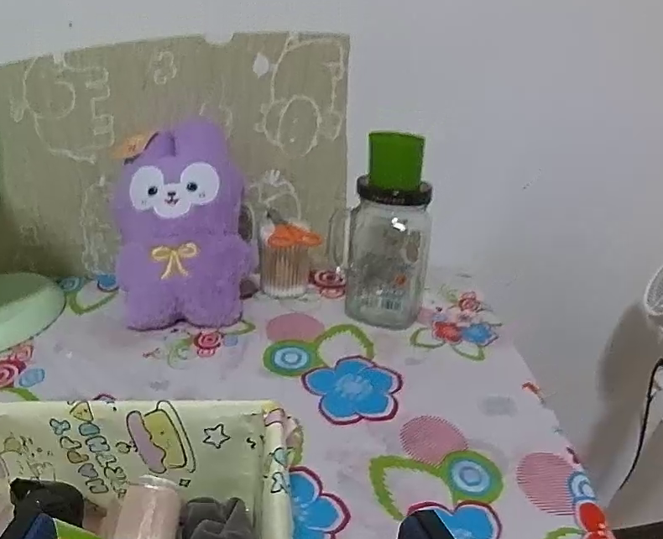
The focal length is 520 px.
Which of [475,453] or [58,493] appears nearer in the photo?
[58,493]

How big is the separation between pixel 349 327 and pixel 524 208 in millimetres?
300

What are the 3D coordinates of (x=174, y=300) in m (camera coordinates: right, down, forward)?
(-0.150, 0.028, 0.480)

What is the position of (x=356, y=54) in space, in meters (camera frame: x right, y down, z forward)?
(0.036, -0.241, 0.543)

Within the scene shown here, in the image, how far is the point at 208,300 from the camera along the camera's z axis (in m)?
0.49

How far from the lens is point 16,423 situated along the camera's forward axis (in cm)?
23.2

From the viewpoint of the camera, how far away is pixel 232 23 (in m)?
0.51

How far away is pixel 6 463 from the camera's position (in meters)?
0.24

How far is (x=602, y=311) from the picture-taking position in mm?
711

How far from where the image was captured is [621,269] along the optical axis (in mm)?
685

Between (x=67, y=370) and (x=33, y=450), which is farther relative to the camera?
(x=67, y=370)

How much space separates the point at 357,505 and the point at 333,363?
161mm

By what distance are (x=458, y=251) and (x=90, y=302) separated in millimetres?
452

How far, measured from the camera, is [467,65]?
55.9 centimetres

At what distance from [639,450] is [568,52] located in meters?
0.53

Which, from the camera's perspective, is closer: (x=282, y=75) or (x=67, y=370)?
(x=67, y=370)

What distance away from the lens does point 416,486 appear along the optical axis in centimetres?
32.9
